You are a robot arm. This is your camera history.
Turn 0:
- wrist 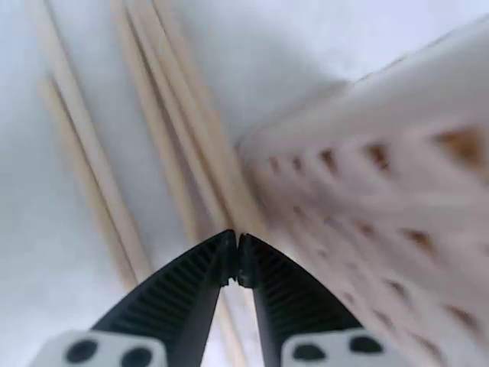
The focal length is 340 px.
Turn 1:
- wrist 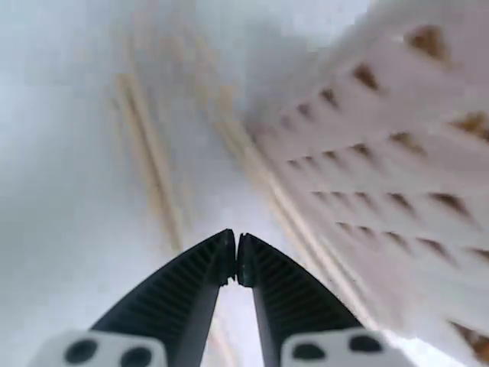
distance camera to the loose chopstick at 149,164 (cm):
15.2
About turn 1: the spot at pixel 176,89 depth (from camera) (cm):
15.4
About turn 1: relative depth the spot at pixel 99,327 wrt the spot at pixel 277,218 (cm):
-8.4
